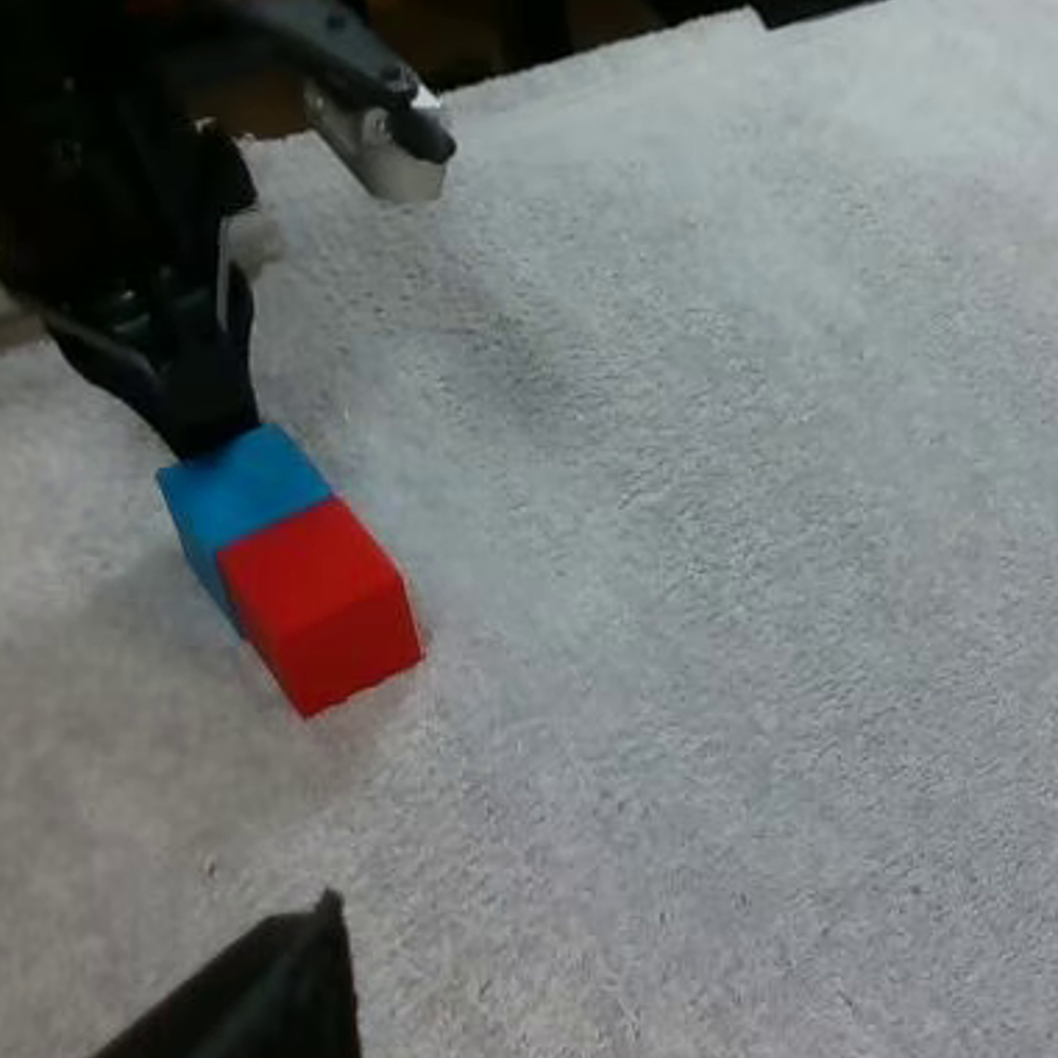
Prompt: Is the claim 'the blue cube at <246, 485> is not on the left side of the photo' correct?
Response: no

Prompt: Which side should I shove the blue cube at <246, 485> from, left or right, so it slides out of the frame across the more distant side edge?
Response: left

